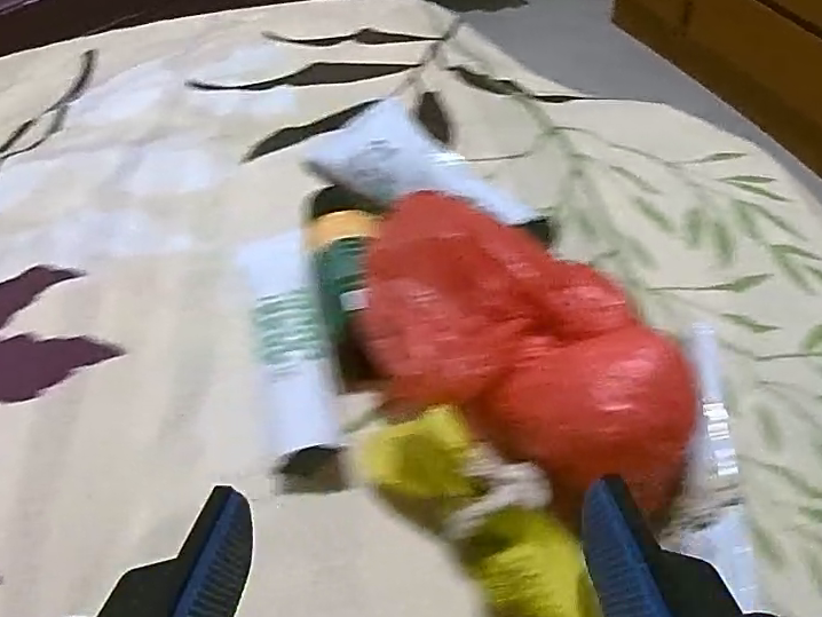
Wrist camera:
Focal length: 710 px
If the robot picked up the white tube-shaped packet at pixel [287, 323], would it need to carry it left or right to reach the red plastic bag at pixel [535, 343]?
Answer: Right.
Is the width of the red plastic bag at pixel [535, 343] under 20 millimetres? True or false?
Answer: False.
